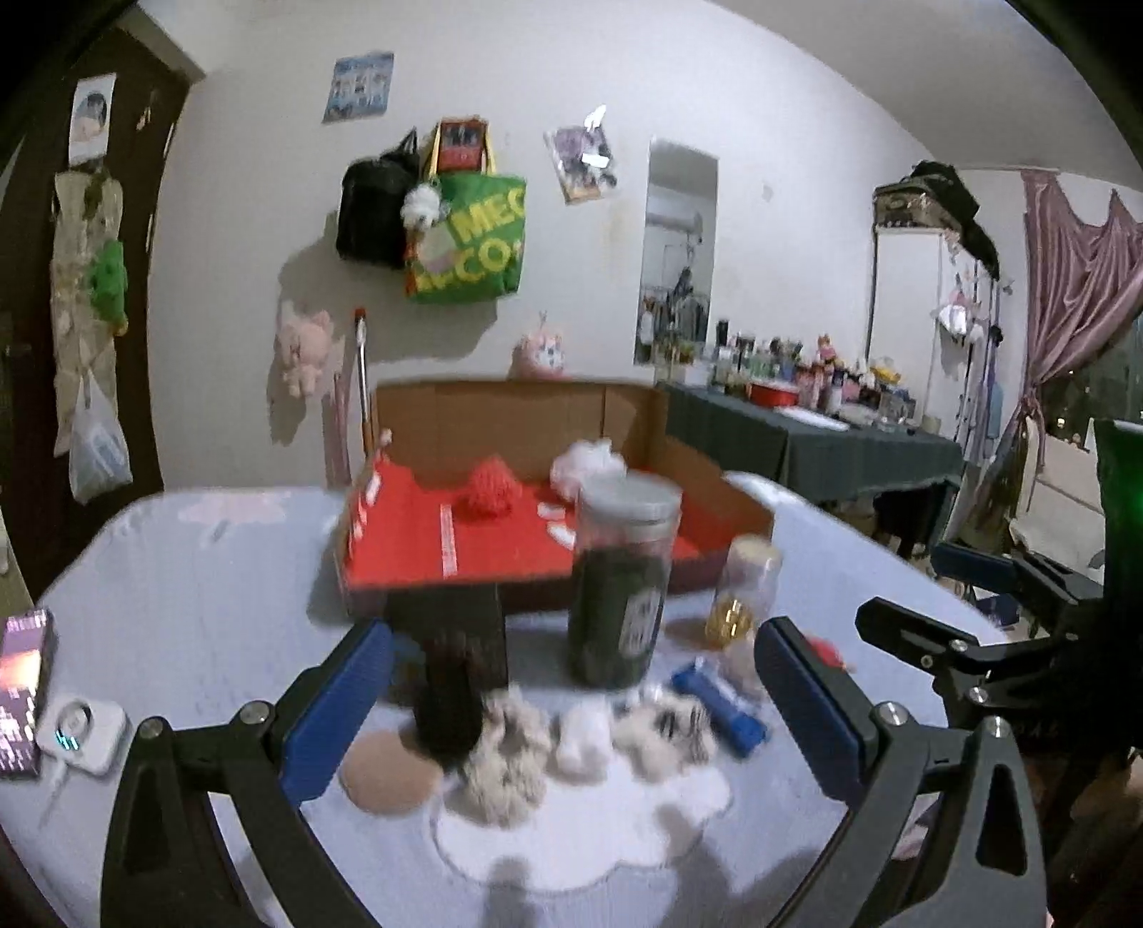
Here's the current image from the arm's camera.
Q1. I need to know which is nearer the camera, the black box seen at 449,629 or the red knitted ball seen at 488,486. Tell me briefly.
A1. The black box is closer to the camera.

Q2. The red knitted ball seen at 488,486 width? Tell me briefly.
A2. Somewhere near 5.7 cm.

